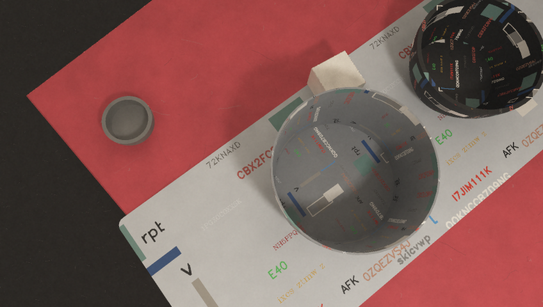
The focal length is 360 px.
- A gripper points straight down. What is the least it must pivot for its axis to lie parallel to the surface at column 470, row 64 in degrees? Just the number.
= 90
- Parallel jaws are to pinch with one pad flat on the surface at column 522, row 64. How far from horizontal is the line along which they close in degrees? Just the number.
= 13
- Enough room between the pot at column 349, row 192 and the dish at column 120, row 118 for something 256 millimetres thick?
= No
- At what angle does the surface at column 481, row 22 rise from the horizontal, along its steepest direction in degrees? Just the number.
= 74
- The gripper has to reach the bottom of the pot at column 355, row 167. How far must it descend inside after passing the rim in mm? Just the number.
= 99
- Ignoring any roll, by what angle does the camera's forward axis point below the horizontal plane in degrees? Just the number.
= 78
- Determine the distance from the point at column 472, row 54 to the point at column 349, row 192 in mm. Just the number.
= 243
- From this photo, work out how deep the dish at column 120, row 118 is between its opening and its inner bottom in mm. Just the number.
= 14
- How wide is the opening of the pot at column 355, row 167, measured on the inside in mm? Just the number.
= 152
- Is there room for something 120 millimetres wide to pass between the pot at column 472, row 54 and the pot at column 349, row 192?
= No
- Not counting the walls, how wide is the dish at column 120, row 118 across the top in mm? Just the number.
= 50
